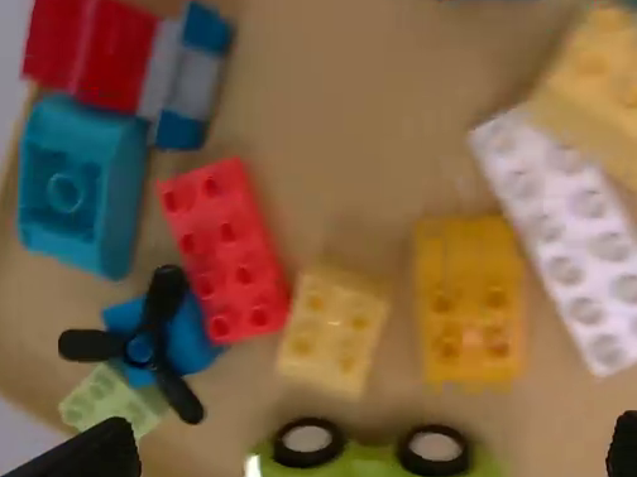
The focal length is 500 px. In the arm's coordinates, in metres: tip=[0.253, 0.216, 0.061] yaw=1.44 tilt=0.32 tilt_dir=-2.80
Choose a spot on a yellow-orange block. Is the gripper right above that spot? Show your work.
Yellow-orange block: pixel (470, 300)
Going straight down, the gripper lands at: (410, 315)
Gap right in the picture ≈ 0.021 m
Gap up in the picture ≈ 0.011 m
Picture right, in the arm's axes = (cos(yaw), sin(yaw)) = (cos(1.44), sin(1.44)) = (0.130, 0.991)
Picture up, in the arm's axes = (-sin(yaw), cos(yaw)) = (-0.991, 0.130)
Move = gap right × picture right + gap up × picture up = 0.021 × (0.130, 0.991) + 0.011 × (-0.991, 0.130) = (-0.008, 0.022) m
Target = tip + move = (0.253, 0.216) + (-0.008, 0.022) = (0.245, 0.238) m
Distance to move = √((-0.008)² + 0.022²) = 0.023 m
Lined up (within 0.02 m)? 0.023 ≥ 0.02, so no
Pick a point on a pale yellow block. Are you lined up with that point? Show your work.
Pale yellow block: pixel (334, 329)
Going straight down, the gripper lands at: (410, 315)
Gap right in the picture ≈ -0.024 m
Gap up in the picture ≈ 0.000 m
Picture right, in the arm's axes = (cos(yaw), sin(yaw)) = (cos(1.44), sin(1.44)) = (0.130, 0.991)
Picture up, in the arm's axes = (-sin(yaw), cos(yaw)) = (-0.991, 0.130)
Move = gap right × picture right + gap up × picture up = -0.024 × (0.130, 0.991) + 0.000 × (-0.991, 0.130) = (-0.003, -0.024) m
Target = tip + move = (0.253, 0.216) + (-0.003, -0.024) = (0.250, 0.192) m
Distance to move = √((-0.003)² + (-0.024)²) = 0.024 m
Lined up (within 0.02 m)? 0.024 ≥ 0.02, so no
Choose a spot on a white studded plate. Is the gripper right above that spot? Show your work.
White studded plate: pixel (578, 240)
Going straight down, the gripper lands at: (410, 315)
Gap right in the picture ≈ 0.056 m
Gap up in the picture ≈ 0.030 m
Picture right, in the arm's axes = (cos(yaw), sin(yaw)) = (cos(1.44), sin(1.44)) = (0.130, 0.991)
Picture up, in the arm's axes = (-sin(yaw), cos(yaw)) = (-0.991, 0.130)
Move = gap right × picture right + gap up × picture up = 0.056 × (0.130, 0.991) + 0.030 × (-0.991, 0.130) = (-0.022, 0.059) m
Target = tip + move = (0.253, 0.216) + (-0.022, 0.059) = (0.231, 0.275) m
Distance to move = √((-0.022)² + 0.059²) = 0.063 m
Lined up (within 0.02 m)? 0.063 ≥ 0.02, so no
